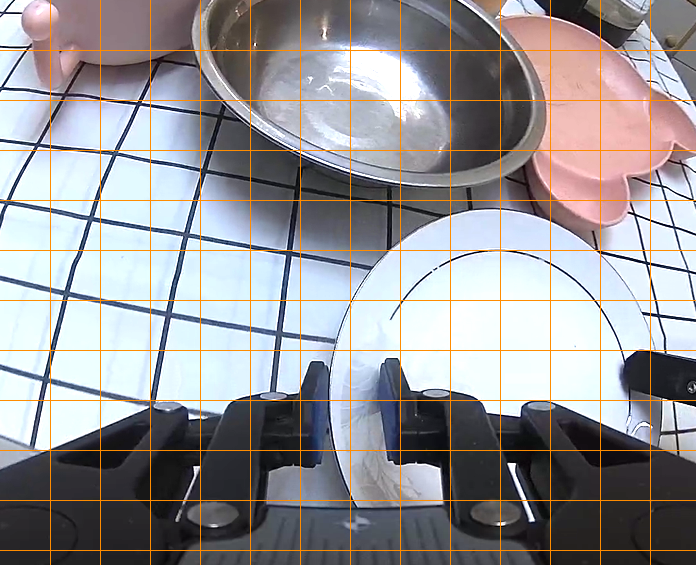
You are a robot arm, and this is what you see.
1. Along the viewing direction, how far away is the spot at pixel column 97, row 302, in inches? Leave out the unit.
7.2
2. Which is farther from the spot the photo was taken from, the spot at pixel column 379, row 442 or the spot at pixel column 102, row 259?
spot at pixel column 102, row 259
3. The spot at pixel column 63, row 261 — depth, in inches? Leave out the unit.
7.3
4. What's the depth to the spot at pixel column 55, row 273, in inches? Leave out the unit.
7.2
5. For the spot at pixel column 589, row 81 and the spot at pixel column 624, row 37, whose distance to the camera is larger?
spot at pixel column 624, row 37
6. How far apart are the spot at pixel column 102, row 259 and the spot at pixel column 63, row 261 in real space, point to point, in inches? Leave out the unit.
0.7
